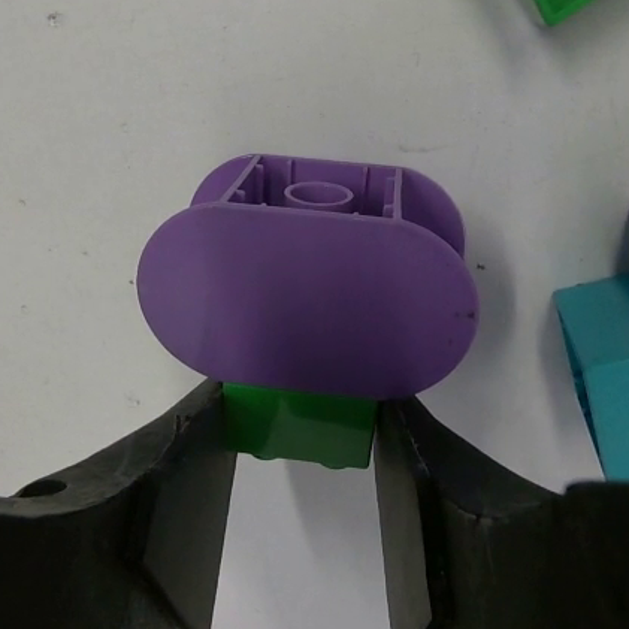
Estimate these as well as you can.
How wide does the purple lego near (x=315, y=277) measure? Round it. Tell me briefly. Measured across, the purple lego near (x=315, y=277) comes to 6 centimeters.
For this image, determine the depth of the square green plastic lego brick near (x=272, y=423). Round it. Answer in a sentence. The square green plastic lego brick near (x=272, y=423) has a depth from the camera of 13 centimeters.
